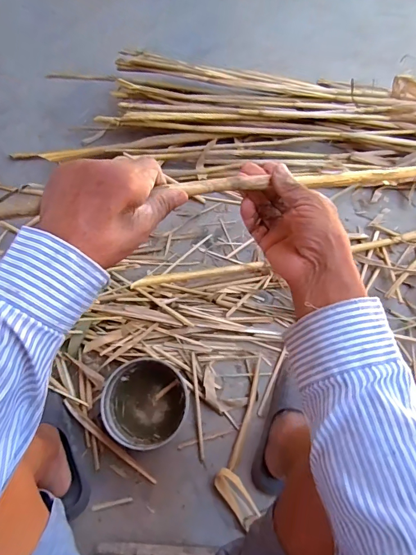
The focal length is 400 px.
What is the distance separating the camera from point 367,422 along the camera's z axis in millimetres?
298

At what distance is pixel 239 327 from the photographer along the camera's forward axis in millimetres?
831

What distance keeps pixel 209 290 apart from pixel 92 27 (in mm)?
805

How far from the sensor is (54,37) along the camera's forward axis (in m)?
1.059

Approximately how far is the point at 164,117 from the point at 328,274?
2.219ft

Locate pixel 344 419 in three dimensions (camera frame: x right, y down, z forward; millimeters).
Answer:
(106, 110, 307)

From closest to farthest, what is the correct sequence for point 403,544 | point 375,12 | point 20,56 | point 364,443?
point 403,544
point 364,443
point 20,56
point 375,12

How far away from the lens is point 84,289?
297 millimetres

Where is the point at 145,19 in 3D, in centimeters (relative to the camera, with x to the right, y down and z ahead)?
(-17.1, -70.2, 108.1)

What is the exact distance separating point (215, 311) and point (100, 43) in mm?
791

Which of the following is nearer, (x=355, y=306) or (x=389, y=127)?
(x=355, y=306)

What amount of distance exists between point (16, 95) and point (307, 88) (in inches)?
28.17

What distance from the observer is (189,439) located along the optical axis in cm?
78.9

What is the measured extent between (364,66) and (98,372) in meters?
1.029

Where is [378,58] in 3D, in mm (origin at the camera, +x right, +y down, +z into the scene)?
(459, -587, 1065)

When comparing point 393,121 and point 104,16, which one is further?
point 104,16

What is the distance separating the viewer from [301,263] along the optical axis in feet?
1.166

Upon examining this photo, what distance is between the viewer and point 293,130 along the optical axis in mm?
926

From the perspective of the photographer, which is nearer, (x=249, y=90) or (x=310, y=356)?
(x=310, y=356)

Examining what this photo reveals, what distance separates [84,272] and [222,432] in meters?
0.601

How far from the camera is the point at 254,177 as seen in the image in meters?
0.391

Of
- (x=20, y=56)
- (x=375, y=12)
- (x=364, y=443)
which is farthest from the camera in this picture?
(x=375, y=12)

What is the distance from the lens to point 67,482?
68.3cm
